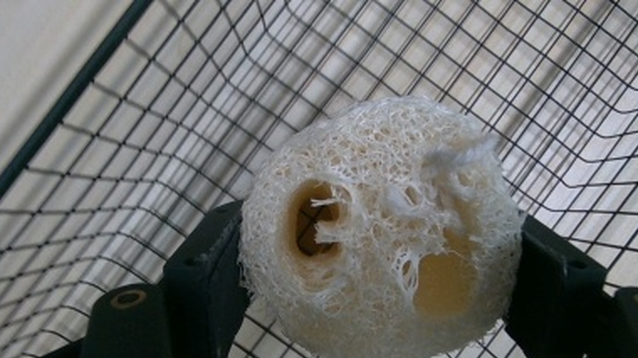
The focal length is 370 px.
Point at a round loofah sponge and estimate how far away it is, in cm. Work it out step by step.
Position in the image: (380, 226)
Opposite edges: (249, 287), (506, 188)
Size in the image = sqrt((506 - 249)**2 + (287 - 188)**2) = 275 px
True size ~ 5.1 cm
Depth = focal length * true size / size in the image = 370 * 5.1 / 275 = 6.9 cm
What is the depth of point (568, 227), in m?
0.163
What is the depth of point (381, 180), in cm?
6.3
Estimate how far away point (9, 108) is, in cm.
15.4
